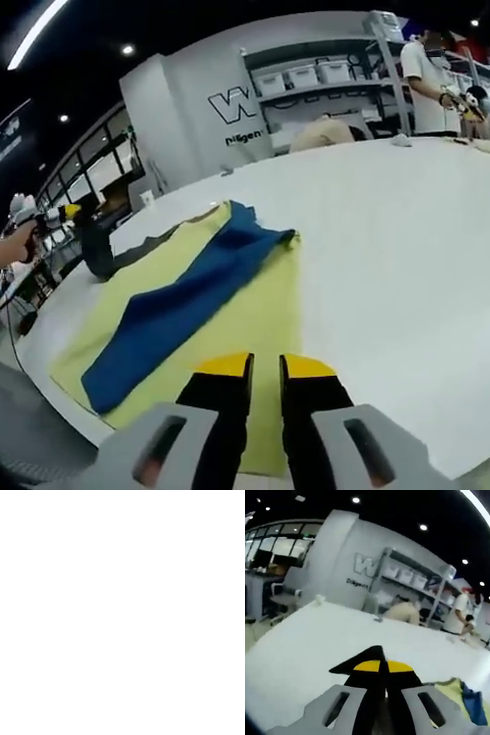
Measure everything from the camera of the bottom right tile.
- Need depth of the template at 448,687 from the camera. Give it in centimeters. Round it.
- 23 centimeters
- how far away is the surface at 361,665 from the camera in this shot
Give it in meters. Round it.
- 0.10 meters
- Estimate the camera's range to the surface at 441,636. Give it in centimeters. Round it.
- 94 centimeters
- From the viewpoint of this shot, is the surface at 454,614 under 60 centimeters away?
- No
